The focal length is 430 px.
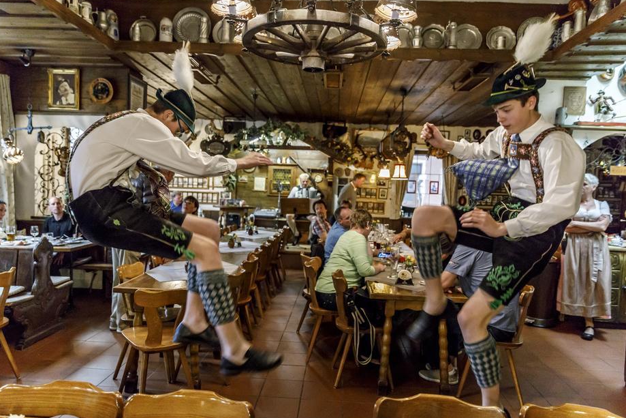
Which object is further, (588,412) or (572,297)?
(572,297)

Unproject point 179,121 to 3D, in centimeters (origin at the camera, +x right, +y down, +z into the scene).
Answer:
(-60, -39, 195)

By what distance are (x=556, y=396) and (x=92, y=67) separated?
22.6 feet

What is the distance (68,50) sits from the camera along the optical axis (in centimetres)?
553

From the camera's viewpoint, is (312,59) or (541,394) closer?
(312,59)

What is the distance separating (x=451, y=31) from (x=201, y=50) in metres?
2.90

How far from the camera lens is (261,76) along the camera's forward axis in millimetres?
6656

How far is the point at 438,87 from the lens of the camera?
6861mm

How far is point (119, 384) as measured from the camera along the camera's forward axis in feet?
13.0

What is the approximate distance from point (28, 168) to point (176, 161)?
6.71m

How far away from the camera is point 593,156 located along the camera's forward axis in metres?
8.73

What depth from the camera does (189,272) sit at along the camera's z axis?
6.57 feet

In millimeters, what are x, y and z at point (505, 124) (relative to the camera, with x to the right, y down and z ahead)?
(820, -359, 1856)

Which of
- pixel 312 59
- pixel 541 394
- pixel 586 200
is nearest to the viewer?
pixel 312 59

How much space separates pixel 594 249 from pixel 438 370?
3290 mm

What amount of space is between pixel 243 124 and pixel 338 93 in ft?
13.0

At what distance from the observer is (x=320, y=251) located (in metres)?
6.41

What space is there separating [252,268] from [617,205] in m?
9.59

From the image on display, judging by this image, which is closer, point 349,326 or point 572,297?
point 349,326

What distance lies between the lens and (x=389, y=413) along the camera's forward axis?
1.74 m

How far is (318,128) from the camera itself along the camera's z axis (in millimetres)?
11271

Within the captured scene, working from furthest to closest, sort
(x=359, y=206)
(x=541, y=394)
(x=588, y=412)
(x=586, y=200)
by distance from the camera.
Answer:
(x=359, y=206) → (x=586, y=200) → (x=541, y=394) → (x=588, y=412)

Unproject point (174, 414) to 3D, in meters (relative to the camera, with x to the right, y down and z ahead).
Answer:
(-0.59, 0.88, 1.84)
